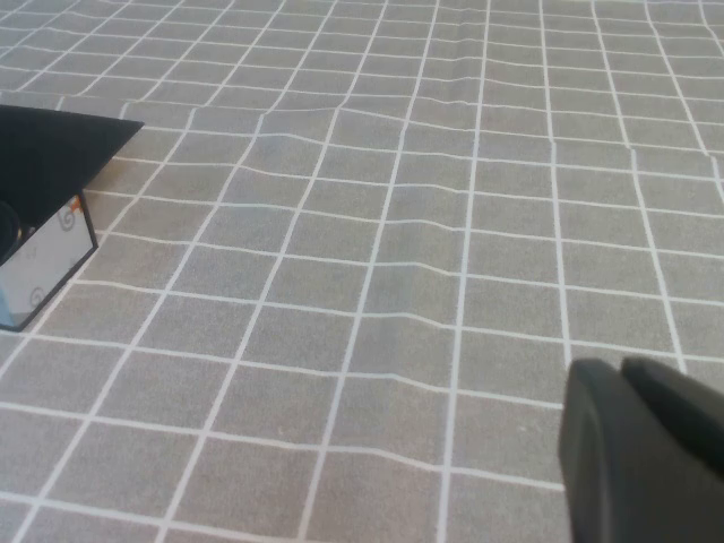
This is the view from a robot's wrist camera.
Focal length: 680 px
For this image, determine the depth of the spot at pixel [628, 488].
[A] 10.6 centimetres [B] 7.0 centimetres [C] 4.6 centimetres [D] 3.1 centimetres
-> B
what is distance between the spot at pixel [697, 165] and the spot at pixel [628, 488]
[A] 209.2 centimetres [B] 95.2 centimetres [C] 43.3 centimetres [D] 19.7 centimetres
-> C
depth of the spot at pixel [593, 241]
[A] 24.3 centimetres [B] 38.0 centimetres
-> B
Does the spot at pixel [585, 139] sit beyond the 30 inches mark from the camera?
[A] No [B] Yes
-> A
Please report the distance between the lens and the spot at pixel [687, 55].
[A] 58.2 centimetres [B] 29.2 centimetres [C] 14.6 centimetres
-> A
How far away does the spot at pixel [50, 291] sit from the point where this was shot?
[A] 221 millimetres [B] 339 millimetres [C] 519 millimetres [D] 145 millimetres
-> B
